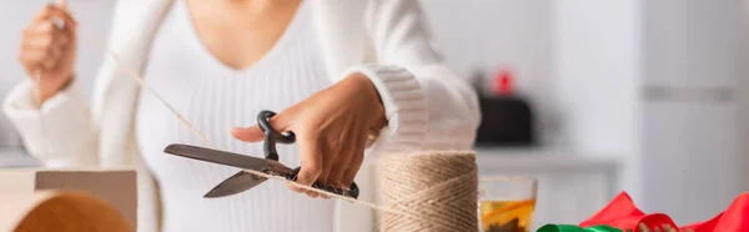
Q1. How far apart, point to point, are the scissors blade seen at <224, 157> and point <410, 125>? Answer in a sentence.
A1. From the scissors blade seen at <224, 157> to point <410, 125> it is 0.22 m.

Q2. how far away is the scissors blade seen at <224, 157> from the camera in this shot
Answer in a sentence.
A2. The scissors blade seen at <224, 157> appears at a camera distance of 1.31 m.

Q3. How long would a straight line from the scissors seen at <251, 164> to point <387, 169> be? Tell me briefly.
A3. Straight-line distance, the scissors seen at <251, 164> to point <387, 169>: 0.15 m.

